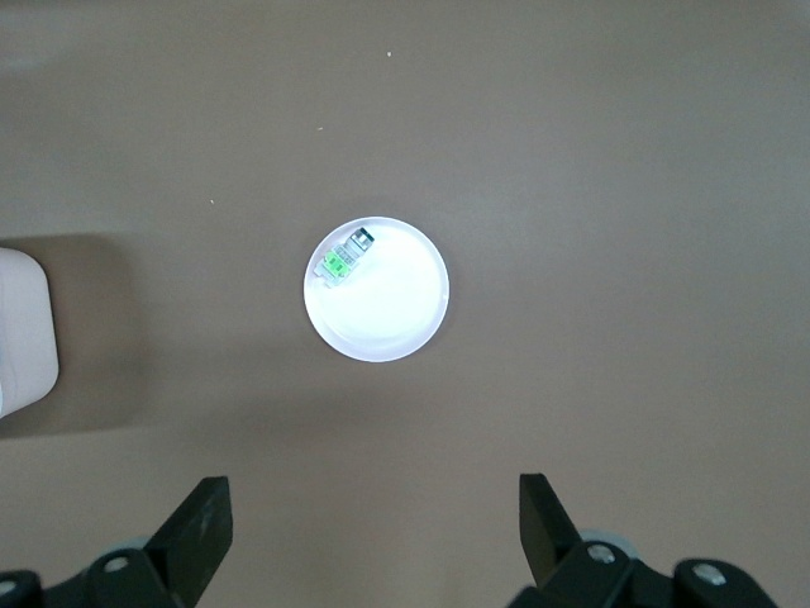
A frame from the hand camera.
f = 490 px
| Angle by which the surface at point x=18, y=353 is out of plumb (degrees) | 11° |
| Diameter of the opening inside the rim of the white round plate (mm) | 173 mm |
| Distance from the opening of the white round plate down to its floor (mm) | 14 mm |
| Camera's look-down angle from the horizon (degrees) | 86° |
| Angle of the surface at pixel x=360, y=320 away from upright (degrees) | 89° |
